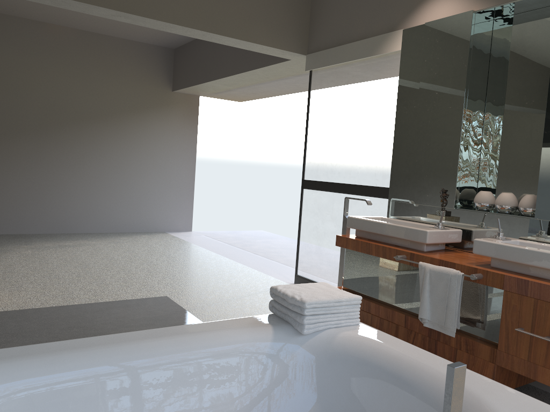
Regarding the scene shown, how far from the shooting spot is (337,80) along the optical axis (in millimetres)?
10706

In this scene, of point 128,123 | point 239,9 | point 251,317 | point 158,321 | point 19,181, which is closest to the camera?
point 251,317

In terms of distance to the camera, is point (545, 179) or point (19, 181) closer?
point (545, 179)

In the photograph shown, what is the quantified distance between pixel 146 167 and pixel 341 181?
312 centimetres

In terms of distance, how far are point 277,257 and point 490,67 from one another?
378 centimetres

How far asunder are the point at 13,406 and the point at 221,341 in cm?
73

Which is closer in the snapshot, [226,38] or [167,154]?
[226,38]

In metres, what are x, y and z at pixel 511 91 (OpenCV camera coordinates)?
(1.57, -0.73, 3.17)

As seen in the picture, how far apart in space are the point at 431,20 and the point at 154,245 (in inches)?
181

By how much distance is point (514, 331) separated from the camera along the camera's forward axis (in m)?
2.42

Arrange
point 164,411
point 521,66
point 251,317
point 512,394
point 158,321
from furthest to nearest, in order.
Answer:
point 158,321, point 521,66, point 251,317, point 164,411, point 512,394

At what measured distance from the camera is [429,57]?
3444mm

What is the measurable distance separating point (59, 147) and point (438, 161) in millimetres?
5601

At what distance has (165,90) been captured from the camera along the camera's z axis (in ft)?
25.3

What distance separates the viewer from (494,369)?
98.6 inches

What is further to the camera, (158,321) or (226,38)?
(226,38)

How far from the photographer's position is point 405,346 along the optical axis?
6.18 feet

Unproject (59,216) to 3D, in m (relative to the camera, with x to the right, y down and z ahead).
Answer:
(-3.17, 0.23, 7.03)

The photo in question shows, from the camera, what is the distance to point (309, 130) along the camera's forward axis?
765 cm

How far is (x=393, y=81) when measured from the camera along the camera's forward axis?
20.9 ft

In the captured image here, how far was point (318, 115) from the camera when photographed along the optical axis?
749 centimetres

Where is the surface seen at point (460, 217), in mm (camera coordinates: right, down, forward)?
(1254, 111, 3228)

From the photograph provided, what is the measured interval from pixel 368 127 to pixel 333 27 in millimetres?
2406
